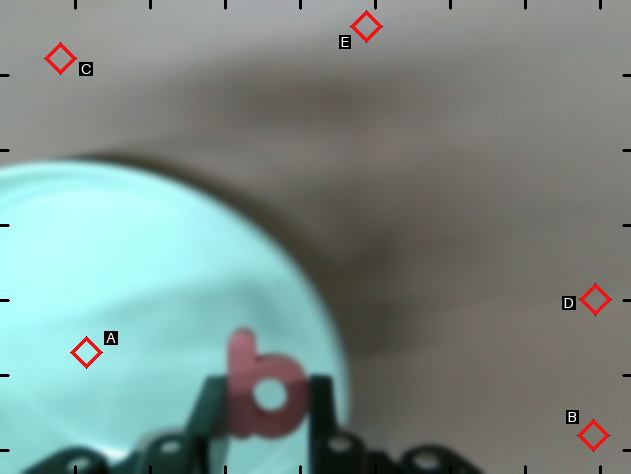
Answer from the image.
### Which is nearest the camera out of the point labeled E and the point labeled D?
The point labeled E

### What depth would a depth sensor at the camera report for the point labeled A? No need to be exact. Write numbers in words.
Twenty-two centimetres

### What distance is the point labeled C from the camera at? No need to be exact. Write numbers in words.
Eighteen centimetres

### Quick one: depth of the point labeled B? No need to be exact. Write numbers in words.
Twenty-five centimetres

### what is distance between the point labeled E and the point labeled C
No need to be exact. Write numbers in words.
Eleven centimetres

